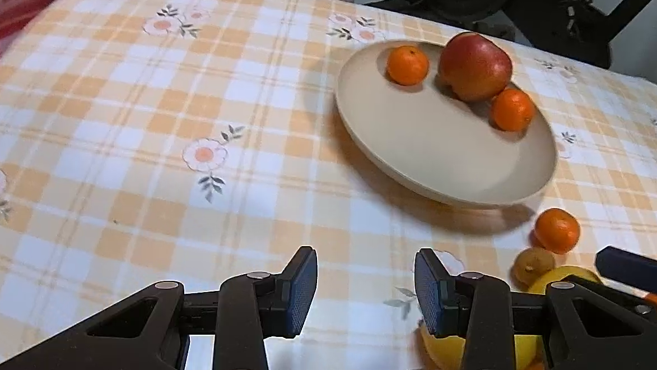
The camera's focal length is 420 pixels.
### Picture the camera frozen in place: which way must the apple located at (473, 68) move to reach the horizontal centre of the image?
left

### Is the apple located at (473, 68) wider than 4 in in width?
No.

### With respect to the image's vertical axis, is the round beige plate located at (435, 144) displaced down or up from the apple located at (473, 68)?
down

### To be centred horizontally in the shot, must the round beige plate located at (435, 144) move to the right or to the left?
left

